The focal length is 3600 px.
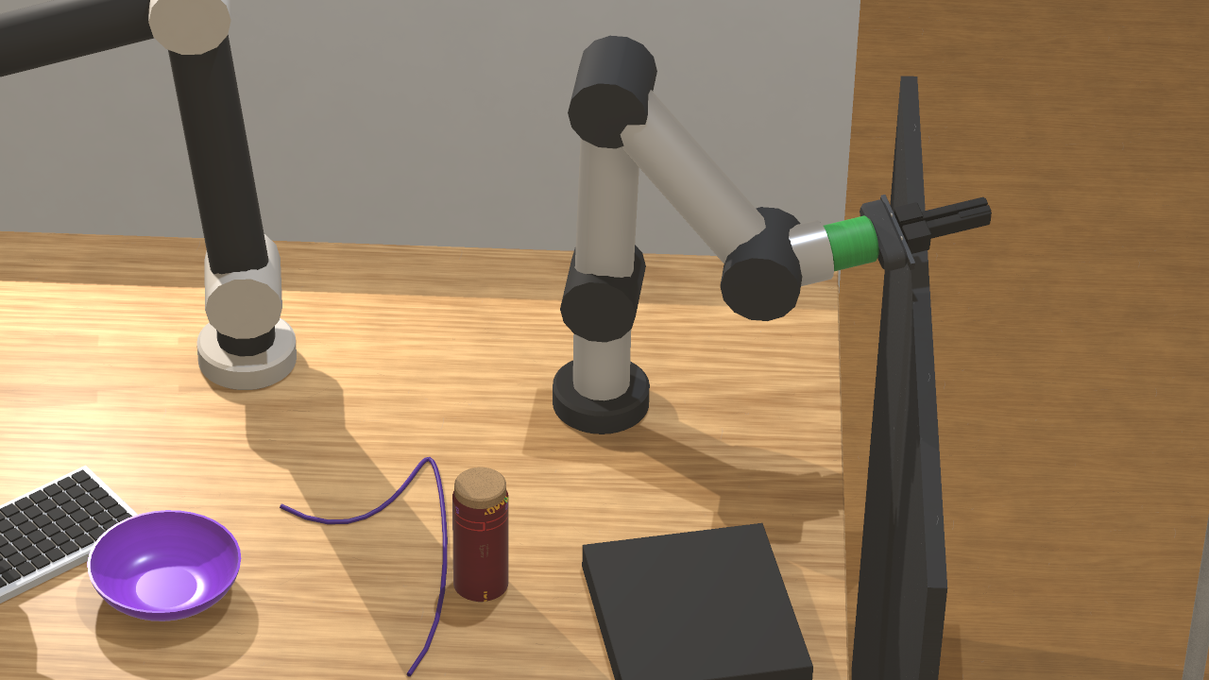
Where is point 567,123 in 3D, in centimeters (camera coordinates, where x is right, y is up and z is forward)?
(-4.7, 27.1, 450.0)

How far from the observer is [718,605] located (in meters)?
3.95

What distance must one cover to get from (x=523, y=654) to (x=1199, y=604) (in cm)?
121.3

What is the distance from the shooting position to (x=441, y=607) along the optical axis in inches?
156.99

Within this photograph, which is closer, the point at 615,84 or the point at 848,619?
the point at 615,84

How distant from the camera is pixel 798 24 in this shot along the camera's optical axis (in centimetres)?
439.6

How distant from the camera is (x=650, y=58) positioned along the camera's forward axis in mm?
4002

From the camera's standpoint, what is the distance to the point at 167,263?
4.47 m

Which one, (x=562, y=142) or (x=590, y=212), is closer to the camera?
(x=590, y=212)

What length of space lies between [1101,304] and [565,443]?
162.4 cm

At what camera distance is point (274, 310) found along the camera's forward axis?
422.0 cm

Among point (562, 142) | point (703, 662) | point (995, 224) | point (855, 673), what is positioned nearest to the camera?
point (703, 662)

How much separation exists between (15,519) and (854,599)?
1.44m

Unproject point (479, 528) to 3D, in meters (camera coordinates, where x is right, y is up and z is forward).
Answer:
(-0.136, -0.205, 3.925)

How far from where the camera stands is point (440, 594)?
157.55 inches

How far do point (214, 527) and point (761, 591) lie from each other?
617 millimetres

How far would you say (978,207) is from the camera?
157.99 inches

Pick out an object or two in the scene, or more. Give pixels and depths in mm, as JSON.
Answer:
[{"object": "jar", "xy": [480, 535], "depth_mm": 3931}]
